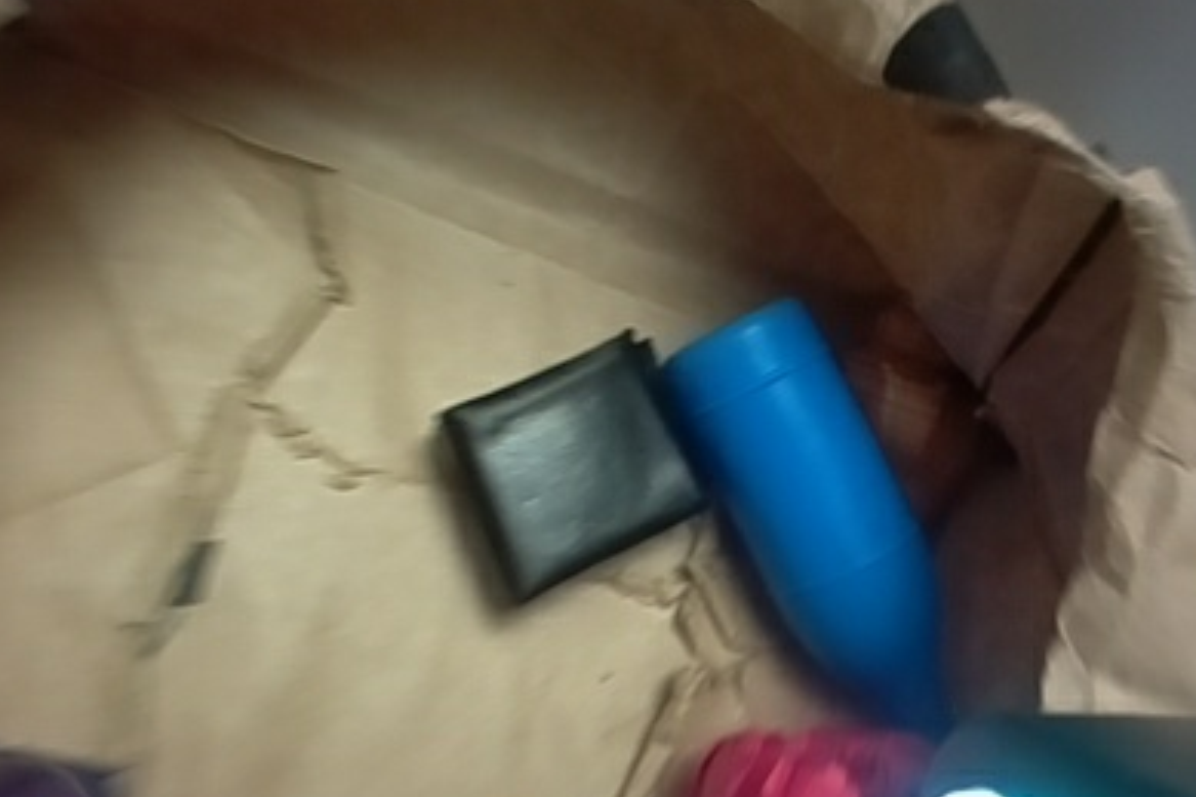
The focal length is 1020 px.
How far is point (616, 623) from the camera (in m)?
0.263
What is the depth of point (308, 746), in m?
0.239
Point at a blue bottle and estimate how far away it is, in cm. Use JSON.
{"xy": [822, 506], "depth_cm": 23.5}
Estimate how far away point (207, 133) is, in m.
0.263
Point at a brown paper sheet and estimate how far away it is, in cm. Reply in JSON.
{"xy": [152, 604], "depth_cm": 23.8}
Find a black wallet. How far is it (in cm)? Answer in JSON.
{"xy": [570, 466], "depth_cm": 24.3}
